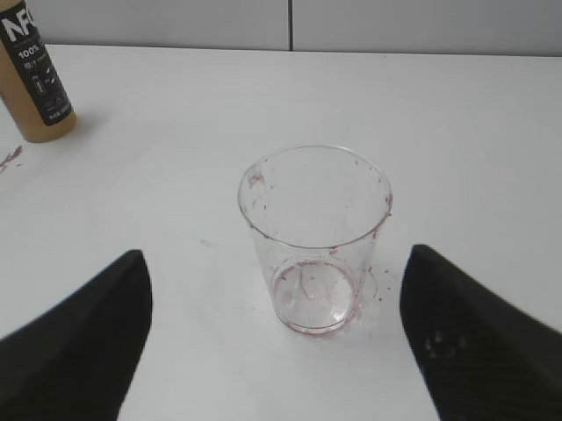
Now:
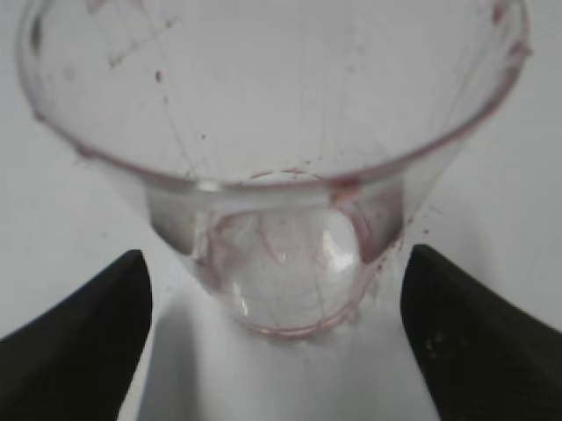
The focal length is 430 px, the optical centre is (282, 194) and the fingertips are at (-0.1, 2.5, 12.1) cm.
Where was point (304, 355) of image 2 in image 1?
[321, 345]
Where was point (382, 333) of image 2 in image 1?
[362, 337]
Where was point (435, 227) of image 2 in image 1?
[393, 286]
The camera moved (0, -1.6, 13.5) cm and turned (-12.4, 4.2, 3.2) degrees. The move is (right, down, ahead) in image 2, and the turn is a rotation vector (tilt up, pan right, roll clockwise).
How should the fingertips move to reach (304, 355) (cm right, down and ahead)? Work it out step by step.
Same point in image 1: (321, 345)
Lens distortion: small
Corrected for the turn = (321, 345) rotated by (12.4, -4.2, -3.2) degrees = (294, 245)
Parallax in y = 245 - 355 = -110 px
Pixels from centre = 245 - 194 = 51 px
Depth = (focal length * move down - pixels from centre * move ahead) / parallax = (430 * (-1.6) - 51 * 13.5) / (-110) = (-688 - 688.5) / (-110) = -1376.5 / (-110) = 12.5 cm
Right of the camera = (x - centre x) * depth / focal length = (304 - 282) * 12.5 / 430 = 0.6 cm
Down from the camera = (y - centre y) * depth / focal length = (355 - 194) * 12.5 / 430 = 4.7 cm
From the fingertips = (right, down, depth) - fingertips = (0.6, 4.7, 12.5) - (-0.1, 2.5, 12.1) = (0.7, 2.2, 0.4) cm
Would closing now pinch that exact spot? no
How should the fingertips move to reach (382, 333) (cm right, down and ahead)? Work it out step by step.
Same point in image 1: (362, 337)
Lens distortion: small
Corrected for the turn = (362, 337) rotated by (12.4, -4.2, -3.2) degrees = (332, 235)
Parallax in y = 235 - 333 = -98 px
Pixels from centre = 235 - 194 = 41 px
Depth = (focal length * move down - pixels from centre * move ahead) / parallax = (430 * (-1.6) - 41 * 13.5) / (-98) = (-688 - 553.5) / (-98) = -1241.5 / (-98) = 12.7 cm
Right of the camera = (x - centre x) * depth / focal length = (382 - 282) * 12.7 / 430 = 3.0 cm
Down from the camera = (y - centre y) * depth / focal length = (333 - 194) * 12.7 / 430 = 4.1 cm
From the fingertips = (right, down, depth) - fingertips = (3.0, 4.1, 12.7) - (-0.1, 2.5, 12.1) = (3.1, 1.6, 0.6) cm
Would closing now pinch that exact spot? maybe
